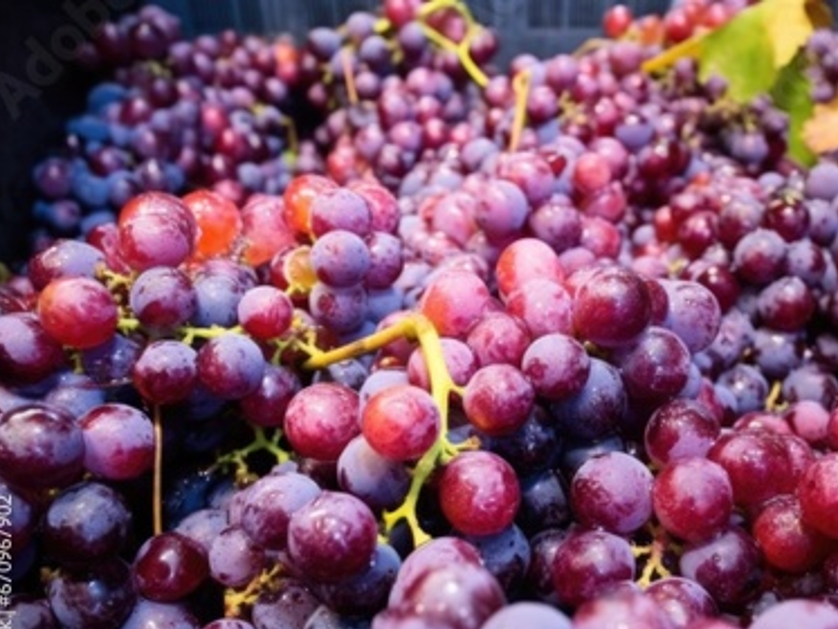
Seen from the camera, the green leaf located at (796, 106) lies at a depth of 37.6 cm.
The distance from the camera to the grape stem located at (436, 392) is 23.2 cm.
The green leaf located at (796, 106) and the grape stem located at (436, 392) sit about 19.4 cm from each other.
